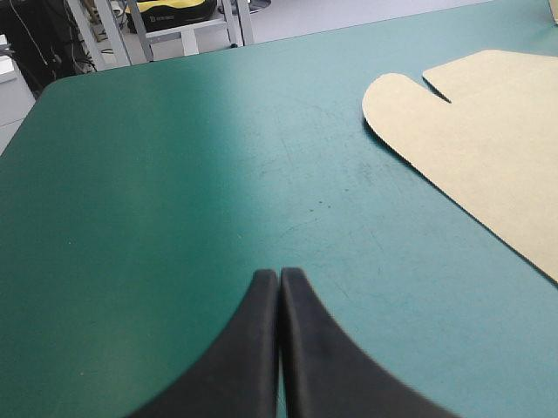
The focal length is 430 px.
range to the spot at (32, 37) (mm): 1816
range to the spot at (31, 196) (mm): 459
range to the spot at (398, 364) (mm): 267
range to the spot at (479, 188) (mm): 380
